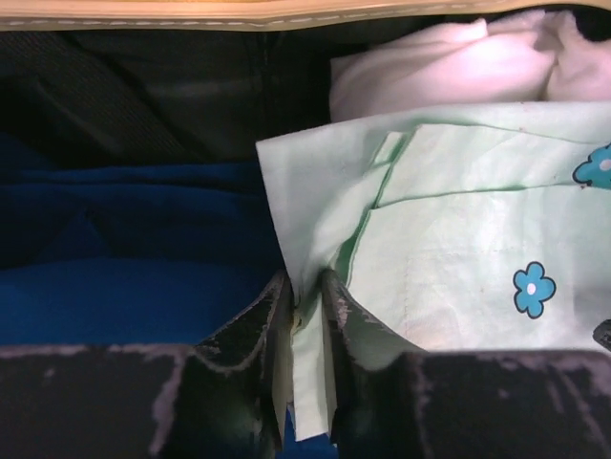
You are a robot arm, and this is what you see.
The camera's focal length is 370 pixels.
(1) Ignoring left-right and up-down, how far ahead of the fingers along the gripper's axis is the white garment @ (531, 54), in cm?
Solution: 7.2 cm
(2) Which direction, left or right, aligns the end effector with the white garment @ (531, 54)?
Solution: Right
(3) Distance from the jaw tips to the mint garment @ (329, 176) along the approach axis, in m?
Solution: 0.015 m
